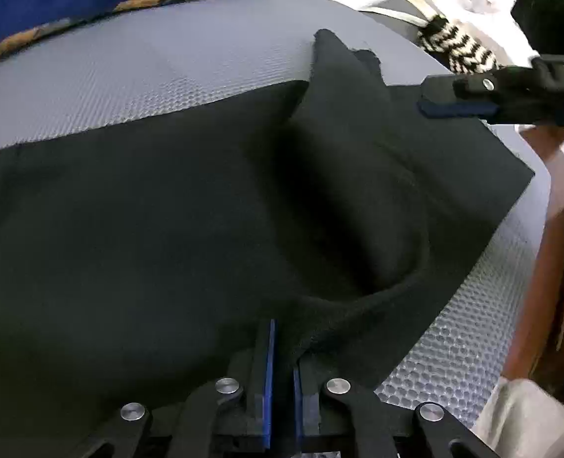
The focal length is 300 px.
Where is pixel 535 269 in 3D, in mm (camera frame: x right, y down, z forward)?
(238, 33, 210)

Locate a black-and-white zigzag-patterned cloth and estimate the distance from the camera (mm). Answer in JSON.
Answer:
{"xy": [459, 43], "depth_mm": 589}

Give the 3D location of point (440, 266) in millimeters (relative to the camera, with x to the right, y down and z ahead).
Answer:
(98, 22, 169)

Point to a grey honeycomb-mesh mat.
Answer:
(140, 75)

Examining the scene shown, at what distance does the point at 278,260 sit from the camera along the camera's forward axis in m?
0.147

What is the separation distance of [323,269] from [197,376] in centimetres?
7.8

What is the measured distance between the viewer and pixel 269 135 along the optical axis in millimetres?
198

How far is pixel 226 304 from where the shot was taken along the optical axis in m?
0.128

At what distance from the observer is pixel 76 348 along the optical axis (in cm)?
10.0

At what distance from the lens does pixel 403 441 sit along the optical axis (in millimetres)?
58

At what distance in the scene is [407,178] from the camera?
20.1cm

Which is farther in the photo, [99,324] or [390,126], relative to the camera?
[390,126]

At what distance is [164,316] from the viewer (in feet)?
0.389

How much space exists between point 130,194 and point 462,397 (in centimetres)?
20.9

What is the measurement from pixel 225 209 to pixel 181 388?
0.090m

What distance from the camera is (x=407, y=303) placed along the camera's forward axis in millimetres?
147

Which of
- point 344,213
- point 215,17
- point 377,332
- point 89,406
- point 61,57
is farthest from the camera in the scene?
point 215,17

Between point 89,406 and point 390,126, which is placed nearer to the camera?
point 89,406

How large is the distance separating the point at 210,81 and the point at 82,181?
0.143 meters
